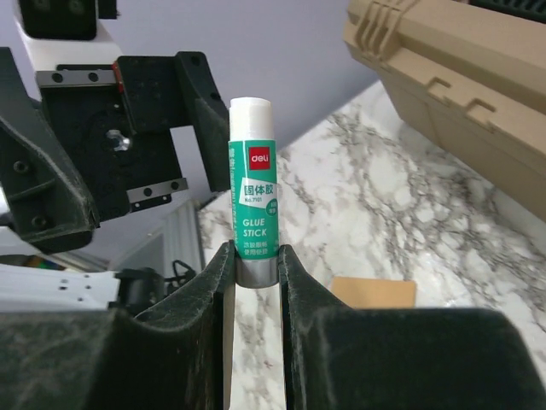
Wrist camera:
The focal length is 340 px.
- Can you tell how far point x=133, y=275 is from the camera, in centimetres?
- Approximately 48.2 cm
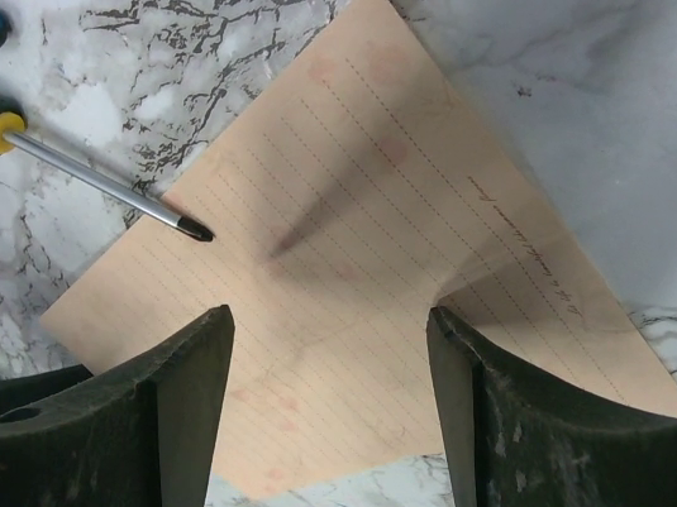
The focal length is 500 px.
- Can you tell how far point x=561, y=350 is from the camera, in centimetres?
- Approximately 14.1 cm
